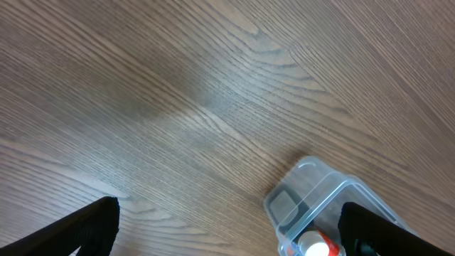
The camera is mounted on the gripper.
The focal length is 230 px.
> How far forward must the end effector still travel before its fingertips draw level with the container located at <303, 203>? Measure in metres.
Still 0.150 metres.
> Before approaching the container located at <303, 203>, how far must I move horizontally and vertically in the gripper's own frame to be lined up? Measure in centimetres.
The gripper should go 9.5 centimetres to the right and 14.0 centimetres down.
